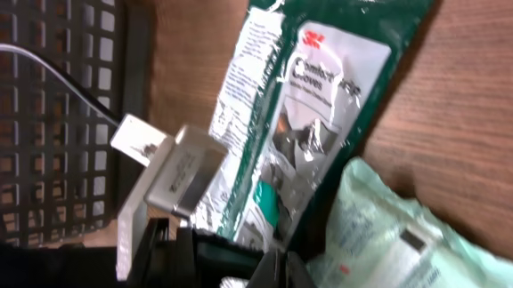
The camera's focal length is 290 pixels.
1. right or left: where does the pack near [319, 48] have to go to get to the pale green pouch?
Right.
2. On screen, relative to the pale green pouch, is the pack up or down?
Up.
